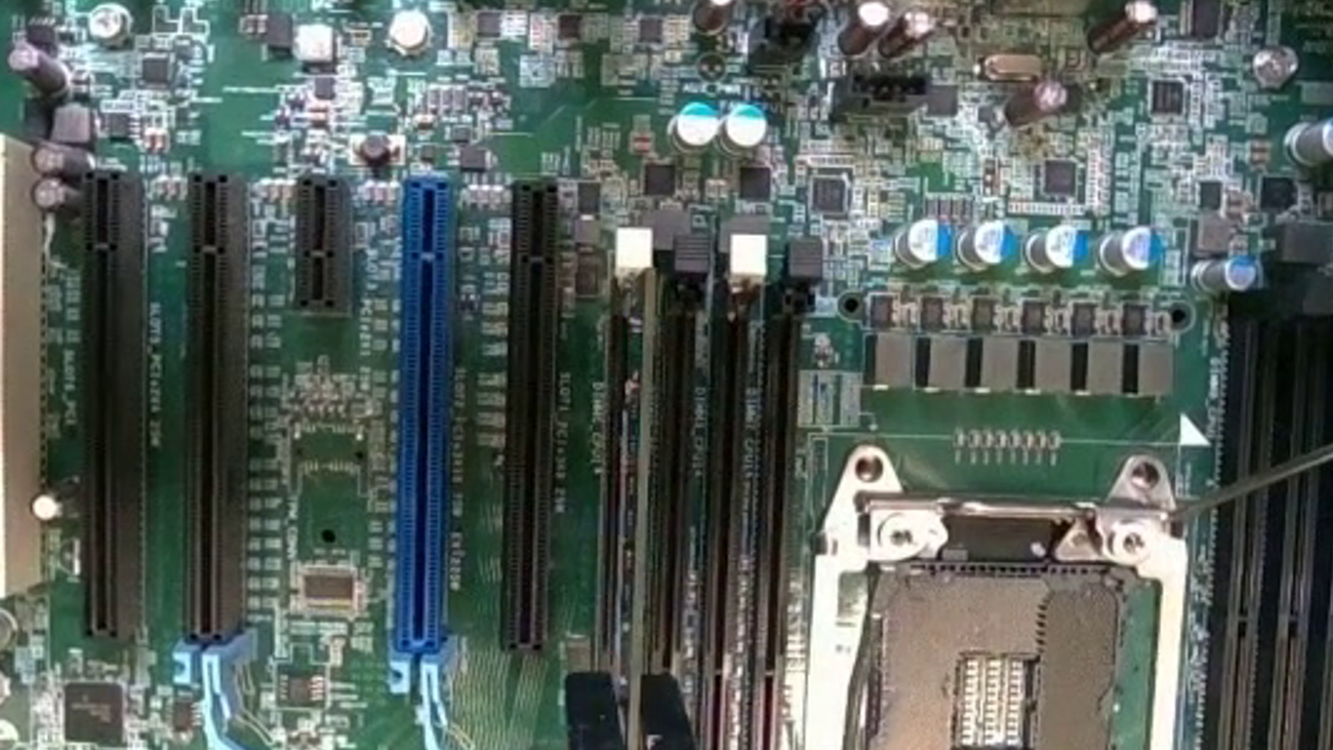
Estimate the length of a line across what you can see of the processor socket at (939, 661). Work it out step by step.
Actual size ≈ 8.1 cm
Endpoints: (789, 657), (1184, 668)
Apparent size = √((1184 − 789)² + (668 − 657)²) = 395 px
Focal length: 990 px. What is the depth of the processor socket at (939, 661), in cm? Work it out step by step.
Depth = focal length × actual size ÷ apparent size = 990 × 8.1 ÷ 395 = 20.3 cm
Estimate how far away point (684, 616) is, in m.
0.196
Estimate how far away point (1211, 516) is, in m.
0.199
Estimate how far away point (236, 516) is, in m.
0.194
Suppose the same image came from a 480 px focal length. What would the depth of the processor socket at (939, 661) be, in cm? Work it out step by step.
Depth = focal length × actual size ÷ apparent size = 480 × 8.1 ÷ 395 = 9.8 cm
